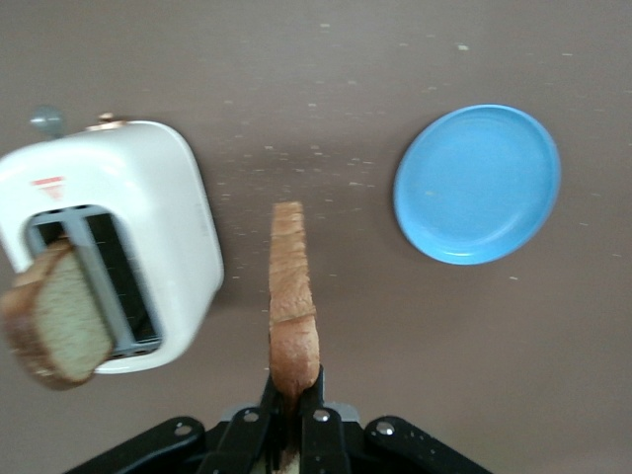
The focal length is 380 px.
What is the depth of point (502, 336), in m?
0.572
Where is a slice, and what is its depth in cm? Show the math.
Location: (55, 330)
Opposite edges: (29, 268), (79, 384)
Size in the image = √((79 - 29)² + (384 - 268)²) = 126 px
True size ≈ 10.0 cm
Distance = focal length × true size / size in the image = 380 × 10.0 / 126 = 30.2 cm
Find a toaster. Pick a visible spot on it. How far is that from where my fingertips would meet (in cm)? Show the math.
Where the fingertips would meet: pixel (295, 385), depth ≈ 16.4 cm
Toaster: pixel (115, 187), depth ≈ 29.9 cm
Ahead = object depth - fingertip depth = 29.9 - 16.4 = 13.5 cm
Right of the fingertips ≈ -15.1 cm
Down from the fingertips ≈ -10.5 cm
Distance = √(ahead² + right² + down²) = √(13.5² + (-15.1)² + (-10.5)²) = 22.8 cm
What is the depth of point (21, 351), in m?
0.270
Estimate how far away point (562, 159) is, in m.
0.476
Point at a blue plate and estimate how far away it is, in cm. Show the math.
Location: (477, 180)
Opposite edges: (415, 246), (538, 122)
Size in the image = √((538 - 415)² + (246 - 122)²) = 175 px
True size ≈ 19.9 cm
Distance = focal length × true size / size in the image = 380 × 19.9 / 175 = 43.2 cm
